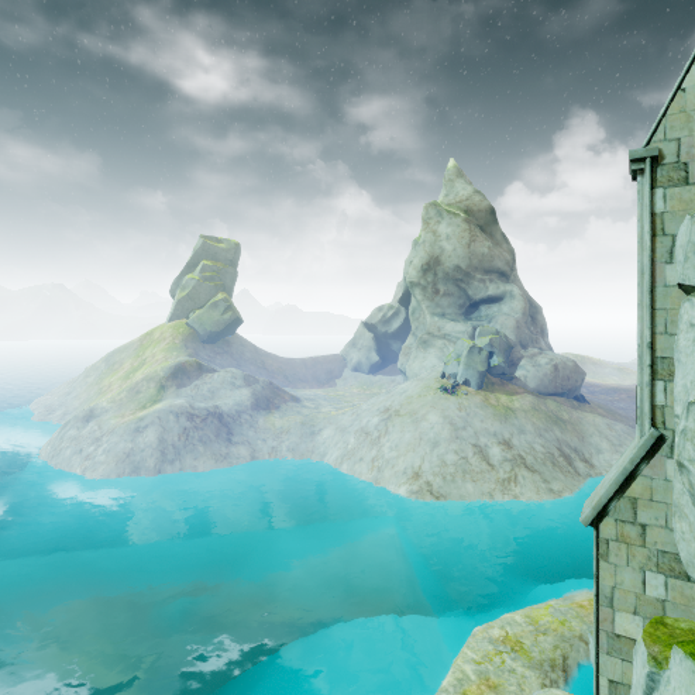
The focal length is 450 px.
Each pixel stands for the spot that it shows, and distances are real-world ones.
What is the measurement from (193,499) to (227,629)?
1113 cm

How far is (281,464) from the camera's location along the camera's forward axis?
138ft

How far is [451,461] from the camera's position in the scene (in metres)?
34.5

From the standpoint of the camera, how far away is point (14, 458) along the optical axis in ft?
177

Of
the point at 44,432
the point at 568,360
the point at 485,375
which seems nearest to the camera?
the point at 485,375

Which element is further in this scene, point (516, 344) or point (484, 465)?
point (516, 344)

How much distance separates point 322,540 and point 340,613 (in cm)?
533

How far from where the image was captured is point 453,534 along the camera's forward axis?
29981mm

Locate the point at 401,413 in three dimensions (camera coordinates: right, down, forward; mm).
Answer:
(4850, 5687, 40017)

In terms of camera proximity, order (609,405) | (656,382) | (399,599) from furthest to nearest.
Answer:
(609,405), (399,599), (656,382)

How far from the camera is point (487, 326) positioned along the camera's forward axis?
46226 millimetres

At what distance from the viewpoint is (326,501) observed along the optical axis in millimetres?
37262

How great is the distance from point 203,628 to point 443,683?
631 inches

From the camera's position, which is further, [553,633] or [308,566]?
[308,566]

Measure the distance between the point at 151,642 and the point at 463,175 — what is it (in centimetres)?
5448

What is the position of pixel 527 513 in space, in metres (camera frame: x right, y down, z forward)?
(12.54, 11.36, 31.22)

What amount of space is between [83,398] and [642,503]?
6720 cm

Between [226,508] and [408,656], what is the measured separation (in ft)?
66.2

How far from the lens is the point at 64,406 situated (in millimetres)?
62050

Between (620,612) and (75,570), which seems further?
(75,570)

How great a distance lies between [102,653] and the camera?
90.2 ft

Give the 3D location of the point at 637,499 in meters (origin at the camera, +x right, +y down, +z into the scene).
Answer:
(5.07, 2.62, 7.73)

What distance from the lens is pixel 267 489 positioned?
39.1 metres
